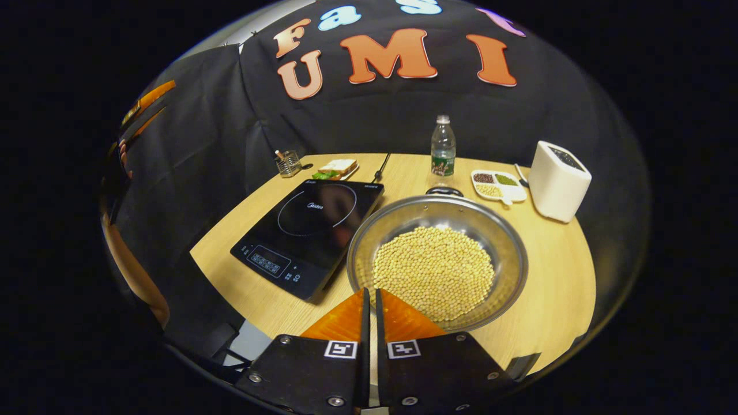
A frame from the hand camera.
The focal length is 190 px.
> Who's closer to the camera, the surface at (307,305) or the surface at (237,147)?
surface at (307,305)
> Could you work out the distance between the surface at (237,147) and the surface at (250,135) (cm)? Leave out the unit.
12.8
> What's the distance to the surface at (445,95) from the camera position (cm)? Leave out the unit.
49.2
> Along the viewing direction, how far away is the surface at (447,126) (cm)? Leave out the unit.
34.7
> Roughly how far is the surface at (307,305) from the surface at (445,95) in the actual scene (cm)? Leave out the unit.
81.5
